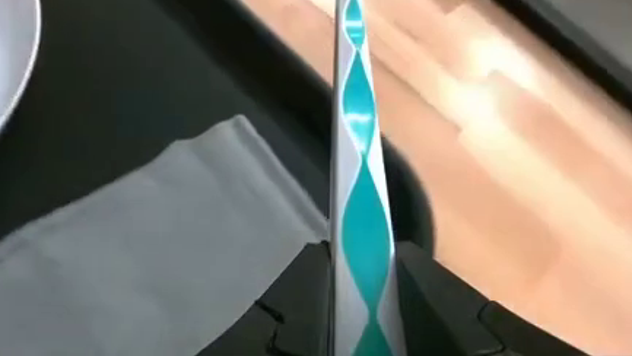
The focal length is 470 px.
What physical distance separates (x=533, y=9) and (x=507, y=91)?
0.080 meters

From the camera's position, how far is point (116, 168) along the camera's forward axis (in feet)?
0.821

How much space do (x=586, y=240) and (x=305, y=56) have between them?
0.736 feet

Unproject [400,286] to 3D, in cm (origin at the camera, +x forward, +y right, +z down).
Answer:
(8.7, 1.6, 2.0)

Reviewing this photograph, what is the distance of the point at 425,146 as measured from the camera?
0.312 meters

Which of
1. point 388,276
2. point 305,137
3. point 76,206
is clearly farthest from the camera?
point 305,137

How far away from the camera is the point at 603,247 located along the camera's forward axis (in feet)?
1.033

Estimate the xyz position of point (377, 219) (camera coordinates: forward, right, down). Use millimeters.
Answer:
(100, 13, 9)

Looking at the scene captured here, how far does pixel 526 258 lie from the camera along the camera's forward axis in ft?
0.973

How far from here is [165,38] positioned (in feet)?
0.970

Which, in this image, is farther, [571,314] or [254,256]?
[571,314]

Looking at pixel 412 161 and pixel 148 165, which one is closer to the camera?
pixel 148 165

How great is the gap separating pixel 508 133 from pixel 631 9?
5.897 ft

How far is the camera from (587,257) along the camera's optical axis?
30.8cm

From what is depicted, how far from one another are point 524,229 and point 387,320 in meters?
0.249

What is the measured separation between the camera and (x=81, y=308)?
0.691 feet

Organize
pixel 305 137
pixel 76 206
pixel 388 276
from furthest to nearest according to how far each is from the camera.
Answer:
pixel 305 137 > pixel 76 206 > pixel 388 276

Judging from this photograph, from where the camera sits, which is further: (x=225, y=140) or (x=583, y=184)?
(x=583, y=184)

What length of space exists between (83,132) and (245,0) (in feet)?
0.467

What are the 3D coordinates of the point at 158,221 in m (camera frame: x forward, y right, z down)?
(0.236, -0.078, 0.021)

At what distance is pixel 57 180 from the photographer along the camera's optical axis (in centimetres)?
24.0

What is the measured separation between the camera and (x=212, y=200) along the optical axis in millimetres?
248

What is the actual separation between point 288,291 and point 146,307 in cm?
16.2
